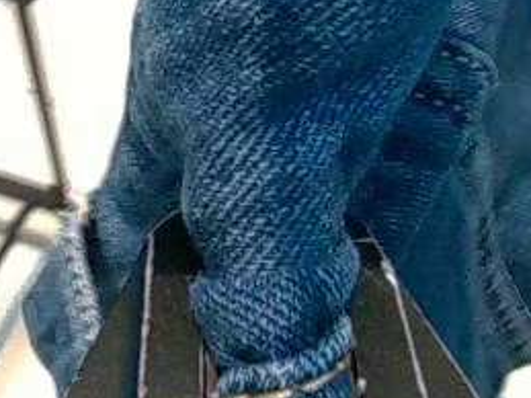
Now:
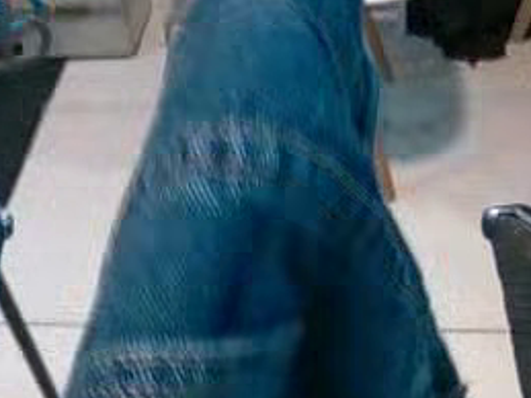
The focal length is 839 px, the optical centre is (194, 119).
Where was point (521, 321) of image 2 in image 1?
on the gripper
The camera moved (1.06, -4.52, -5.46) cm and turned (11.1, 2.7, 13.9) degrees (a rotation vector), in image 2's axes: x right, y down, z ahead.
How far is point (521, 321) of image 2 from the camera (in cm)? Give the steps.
In image 1: it moves with the camera, so can't triangulate
Depth by eye ≈ 10.4 cm
